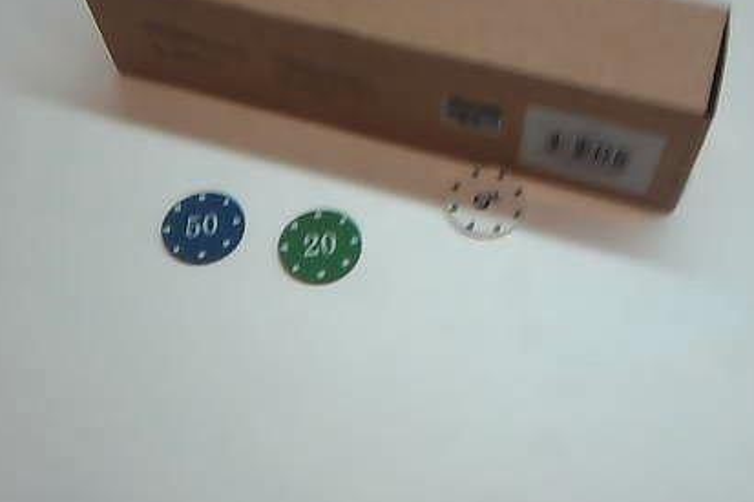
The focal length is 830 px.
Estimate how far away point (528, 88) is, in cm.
34.8
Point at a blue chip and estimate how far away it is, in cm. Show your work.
Position in the image: (203, 229)
Edges: (163, 228), (243, 228)
Span in pixels = 243 - 163 = 80 px
Real span: about 3.8 cm
Distance = focal length * real span / span in pixels = 830 * 3.8 / 80 = 39.4 cm
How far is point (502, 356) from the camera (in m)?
0.350
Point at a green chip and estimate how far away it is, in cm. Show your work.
Position in the image: (320, 245)
Edges: (278, 247), (362, 247)
Span in pixels = 362 - 278 = 84 px
Real span: about 3.9 cm
Distance = focal length * real span / span in pixels = 830 * 3.9 / 84 = 38.5 cm
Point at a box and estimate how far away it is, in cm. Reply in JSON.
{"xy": [572, 81], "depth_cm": 33.8}
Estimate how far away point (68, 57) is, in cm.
44.6
